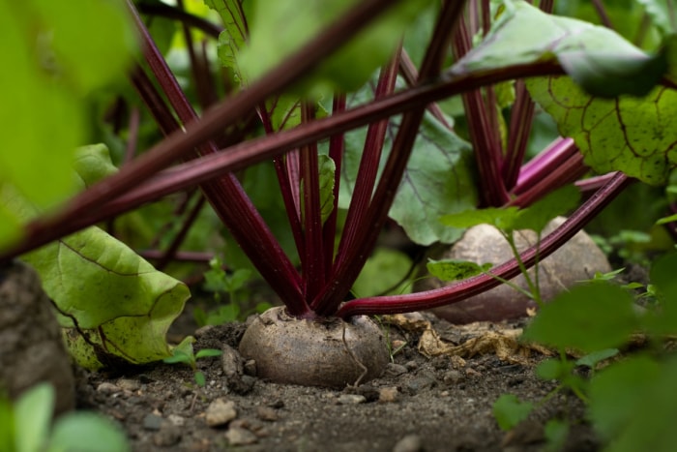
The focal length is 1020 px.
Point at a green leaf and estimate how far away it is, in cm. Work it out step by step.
Pixel: (420, 179)
Edge pixels: (348, 104), (462, 231)
Span in the image = √((462 - 348)² + (231 - 104)²) = 171 px
Physical span ≈ 11.1 cm
Depth = focal length · physical span / span in the image = 1020 · 11.1 / 171 = 66.2 cm
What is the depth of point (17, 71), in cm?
32.9
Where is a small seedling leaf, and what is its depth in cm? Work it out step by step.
Pixel: (586, 318)
Edge pixels: (524, 331), (633, 309)
Span in the image = √((633 - 524)² + (331 - 309)²) = 111 px
Physical span ≈ 4.0 cm
Depth = focal length · physical span / span in the image = 1020 · 4.0 / 111 = 36.8 cm
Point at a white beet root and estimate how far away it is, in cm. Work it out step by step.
Pixel: (315, 349)
Edge pixels: (240, 344), (387, 355)
Span in the image = √((387 - 240)² + (355 - 344)²) = 147 px
Physical span ≈ 7.1 cm
Depth = focal length · physical span / span in the image = 1020 · 7.1 / 147 = 49.3 cm
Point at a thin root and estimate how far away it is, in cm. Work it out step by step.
Pixel: (354, 359)
Edge pixels: (343, 323), (361, 380)
Span in the image = √((361 - 343)² + (380 - 323)²) = 60 px
Physical span ≈ 2.9 cm
Depth = focal length · physical span / span in the image = 1020 · 2.9 / 60 = 49.3 cm
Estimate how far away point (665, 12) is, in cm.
55.9
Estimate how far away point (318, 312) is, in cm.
50.6
